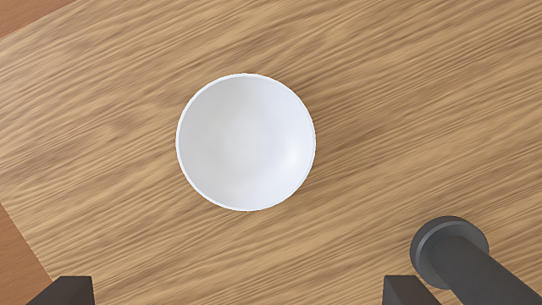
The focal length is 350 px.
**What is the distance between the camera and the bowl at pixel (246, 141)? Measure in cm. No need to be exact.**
Maybe 40 cm.

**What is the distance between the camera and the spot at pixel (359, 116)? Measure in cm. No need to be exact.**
Maybe 40 cm.

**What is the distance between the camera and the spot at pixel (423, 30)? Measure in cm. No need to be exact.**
Maybe 39 cm.

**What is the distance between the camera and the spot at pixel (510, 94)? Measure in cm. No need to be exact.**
Maybe 41 cm.

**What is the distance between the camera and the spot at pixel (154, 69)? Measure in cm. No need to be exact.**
Maybe 39 cm.

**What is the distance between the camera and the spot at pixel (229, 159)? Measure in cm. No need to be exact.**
Maybe 41 cm.

